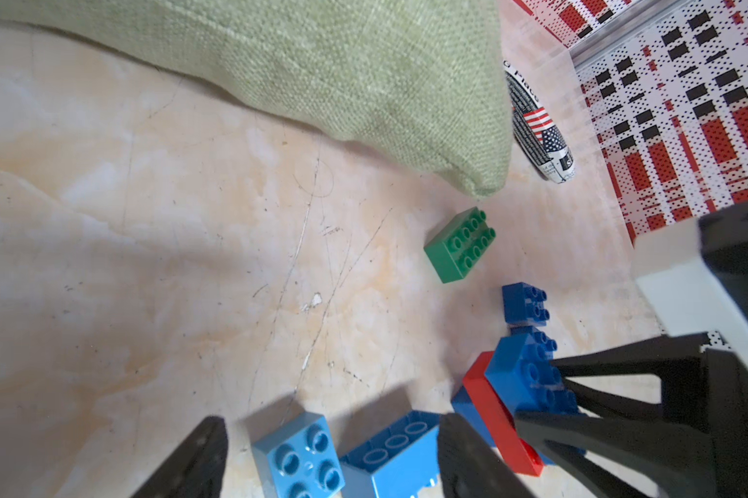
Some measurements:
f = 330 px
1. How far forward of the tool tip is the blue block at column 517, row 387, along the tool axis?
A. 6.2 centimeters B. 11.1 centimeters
A
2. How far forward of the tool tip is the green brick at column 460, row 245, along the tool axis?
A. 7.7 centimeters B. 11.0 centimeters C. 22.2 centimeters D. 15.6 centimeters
D
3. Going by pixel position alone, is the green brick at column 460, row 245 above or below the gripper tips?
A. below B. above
B
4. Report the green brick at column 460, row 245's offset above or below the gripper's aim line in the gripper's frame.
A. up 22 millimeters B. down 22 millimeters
B
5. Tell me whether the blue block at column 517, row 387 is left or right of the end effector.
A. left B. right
B
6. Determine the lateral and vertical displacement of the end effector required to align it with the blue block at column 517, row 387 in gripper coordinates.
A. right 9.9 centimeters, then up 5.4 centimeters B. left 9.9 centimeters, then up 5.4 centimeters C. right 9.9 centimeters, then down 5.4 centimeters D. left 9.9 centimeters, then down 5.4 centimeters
C
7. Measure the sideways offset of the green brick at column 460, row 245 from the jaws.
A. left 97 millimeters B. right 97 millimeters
B
